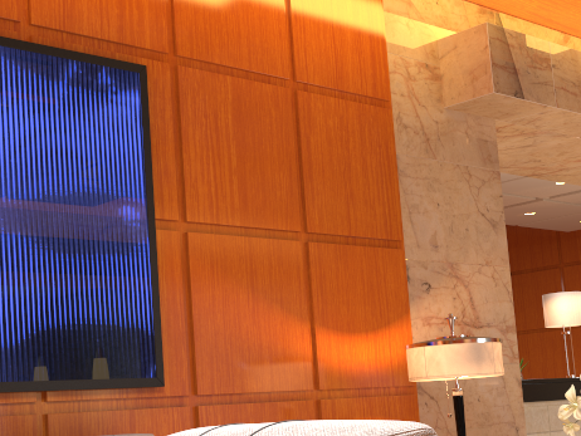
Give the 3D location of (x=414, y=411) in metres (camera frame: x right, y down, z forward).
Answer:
(0.67, 1.05, 6.04)

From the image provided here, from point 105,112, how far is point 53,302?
896 mm

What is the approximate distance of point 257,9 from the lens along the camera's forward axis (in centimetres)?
572

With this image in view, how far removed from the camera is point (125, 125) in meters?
4.91

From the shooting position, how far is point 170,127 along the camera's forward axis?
16.9 ft

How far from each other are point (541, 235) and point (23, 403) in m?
11.4

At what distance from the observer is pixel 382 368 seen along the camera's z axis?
233 inches

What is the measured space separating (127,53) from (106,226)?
2.85 feet

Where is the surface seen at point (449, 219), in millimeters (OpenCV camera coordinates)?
(931, 10, 6642)

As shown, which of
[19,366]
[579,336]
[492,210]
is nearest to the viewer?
[19,366]

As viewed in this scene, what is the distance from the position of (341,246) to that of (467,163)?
4.51 ft

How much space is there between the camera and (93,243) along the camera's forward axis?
468cm

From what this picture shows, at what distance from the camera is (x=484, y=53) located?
21.7 ft

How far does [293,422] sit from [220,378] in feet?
13.3

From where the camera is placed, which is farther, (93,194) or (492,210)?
(492,210)

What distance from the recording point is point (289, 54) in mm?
5869

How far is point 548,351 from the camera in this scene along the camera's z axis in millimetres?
14712

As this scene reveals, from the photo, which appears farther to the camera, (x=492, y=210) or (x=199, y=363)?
(x=492, y=210)

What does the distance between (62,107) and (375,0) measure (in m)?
2.39

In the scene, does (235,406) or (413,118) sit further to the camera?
(413,118)

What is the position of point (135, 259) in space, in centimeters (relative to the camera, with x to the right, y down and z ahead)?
(-68, 18, 482)

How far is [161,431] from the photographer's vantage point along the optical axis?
4816 millimetres

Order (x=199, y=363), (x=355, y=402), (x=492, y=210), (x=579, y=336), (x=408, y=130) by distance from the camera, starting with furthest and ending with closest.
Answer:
(x=579, y=336)
(x=492, y=210)
(x=408, y=130)
(x=355, y=402)
(x=199, y=363)
